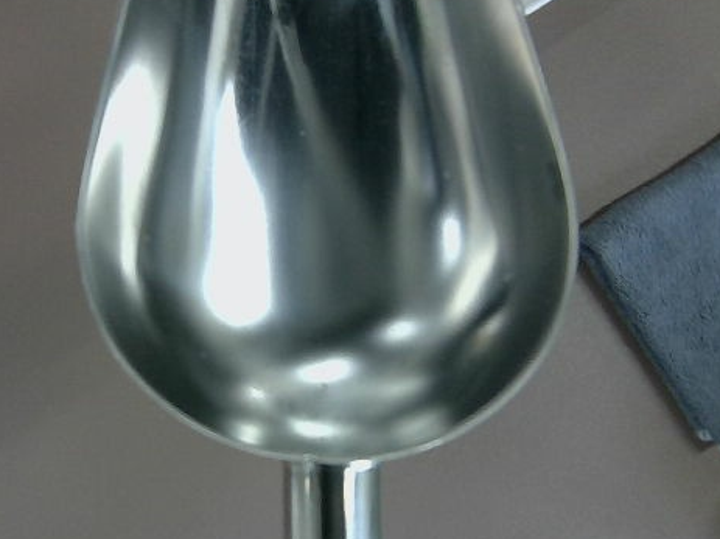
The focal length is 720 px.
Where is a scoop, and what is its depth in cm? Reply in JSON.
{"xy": [325, 224], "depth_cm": 12.9}
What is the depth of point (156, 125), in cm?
13.6
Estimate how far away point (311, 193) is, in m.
0.131
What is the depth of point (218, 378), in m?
0.128
